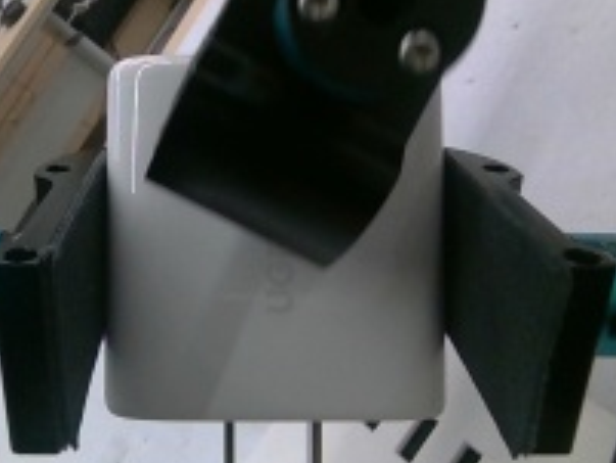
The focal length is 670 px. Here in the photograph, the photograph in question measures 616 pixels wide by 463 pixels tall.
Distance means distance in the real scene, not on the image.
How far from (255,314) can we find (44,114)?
1.937 meters

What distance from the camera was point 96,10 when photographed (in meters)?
2.472

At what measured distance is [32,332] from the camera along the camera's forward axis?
2.75 inches

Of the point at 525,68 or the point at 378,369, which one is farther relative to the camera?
the point at 525,68

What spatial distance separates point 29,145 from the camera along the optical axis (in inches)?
71.65

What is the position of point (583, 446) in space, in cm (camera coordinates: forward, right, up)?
(14.7, 5.5, -4.4)

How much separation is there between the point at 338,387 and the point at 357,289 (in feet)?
0.045

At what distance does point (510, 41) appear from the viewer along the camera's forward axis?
27.0 centimetres

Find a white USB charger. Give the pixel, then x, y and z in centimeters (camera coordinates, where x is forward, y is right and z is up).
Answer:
(283,286), at (9.1, -0.4, -0.7)

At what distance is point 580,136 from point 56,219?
7.55 inches

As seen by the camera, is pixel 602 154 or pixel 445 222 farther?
pixel 602 154

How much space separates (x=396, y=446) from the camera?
175mm

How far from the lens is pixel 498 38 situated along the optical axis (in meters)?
0.276

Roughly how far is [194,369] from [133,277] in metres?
0.015

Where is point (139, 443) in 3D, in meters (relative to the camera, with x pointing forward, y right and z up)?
(0.289, -0.074, -0.093)

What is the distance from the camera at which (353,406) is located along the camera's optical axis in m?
0.093

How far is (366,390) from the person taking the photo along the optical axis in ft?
0.305

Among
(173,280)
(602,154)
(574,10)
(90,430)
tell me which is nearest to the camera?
(173,280)
